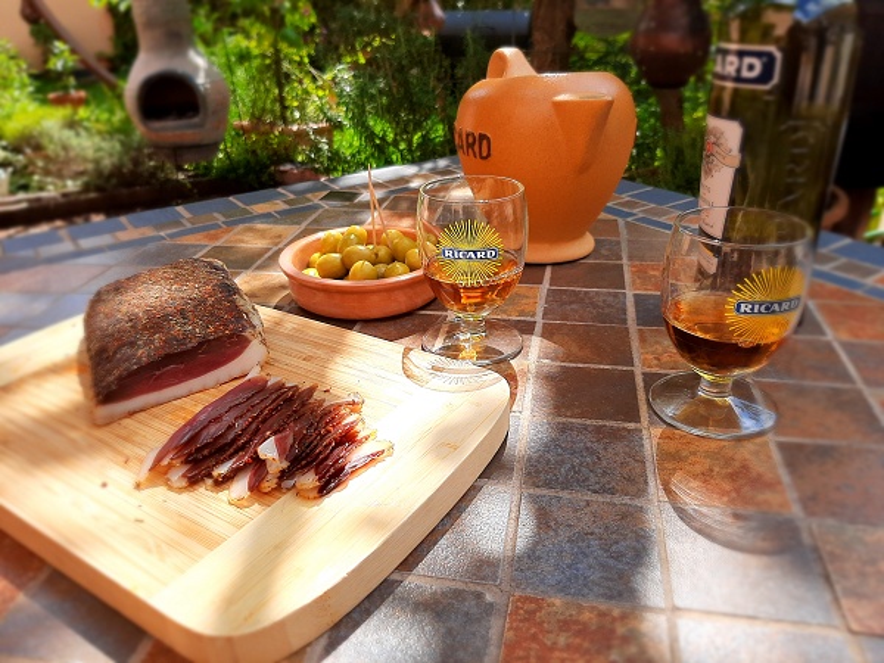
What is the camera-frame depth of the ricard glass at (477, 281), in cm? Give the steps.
Edges: (477, 175), (477, 366)
True size across the view ≈ 11.5 cm
Apparent size = 366 - 175 = 191 px
Focal length ≈ 660 px
Distance = focal length · true size / apparent size = 660 · 11.5 / 191 = 39.7 cm
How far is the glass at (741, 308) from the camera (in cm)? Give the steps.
Edges: (745, 207), (713, 438)
True size across the view ≈ 11.5 cm
Apparent size = √((745 - 713)² + (438 - 207)²) = 233 px
Distance = focal length · true size / apparent size = 660 · 11.5 / 233 = 32.6 cm
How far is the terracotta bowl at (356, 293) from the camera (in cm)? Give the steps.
Edges: (283, 250), (429, 302)
True size across the view ≈ 11.5 cm
Apparent size = √((429 - 283)² + (302 - 250)²) = 155 px
Distance = focal length · true size / apparent size = 660 · 11.5 / 155 = 49.0 cm
